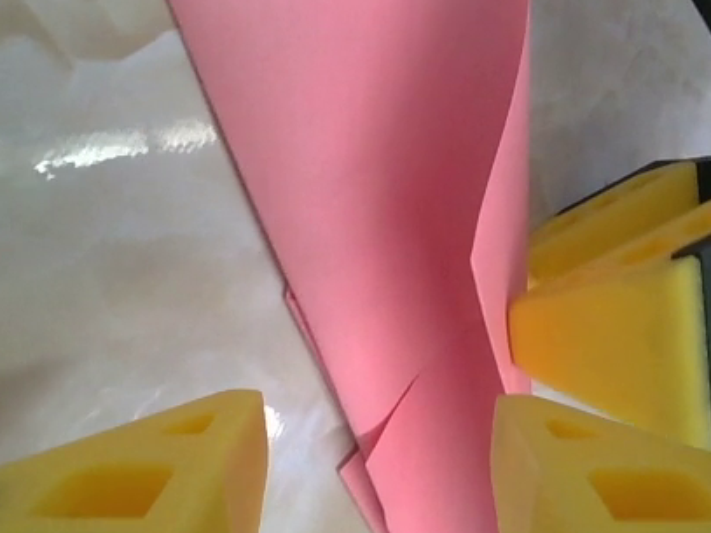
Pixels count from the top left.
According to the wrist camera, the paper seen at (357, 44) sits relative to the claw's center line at 1.3 in up.
